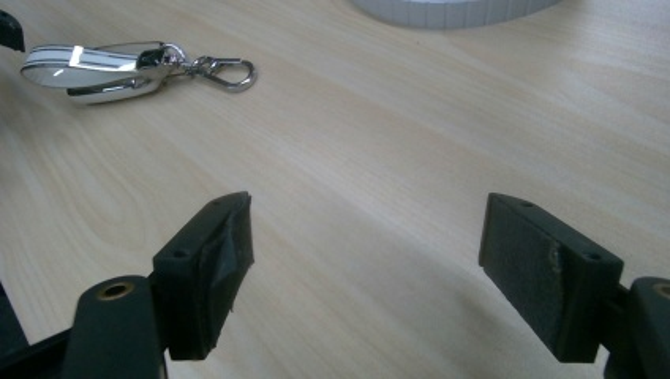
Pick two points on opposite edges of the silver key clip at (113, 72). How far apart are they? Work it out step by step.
Real size ≈ 13.9 cm
Edges: (26, 76), (255, 68)
Size in pixels = √((255 - 26)² + (76 - 68)²) = 229 px
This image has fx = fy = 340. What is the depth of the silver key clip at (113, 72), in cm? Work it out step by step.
Depth = focal length × real size / size in pixels = 340 × 13.9 / 229 = 20.6 cm
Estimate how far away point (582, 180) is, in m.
0.14
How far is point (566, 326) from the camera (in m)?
0.07
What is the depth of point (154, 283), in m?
0.07
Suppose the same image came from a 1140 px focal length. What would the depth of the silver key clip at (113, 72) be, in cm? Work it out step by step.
Depth = focal length × real size / size in pixels = 1140 × 13.9 / 229 = 69.2 cm
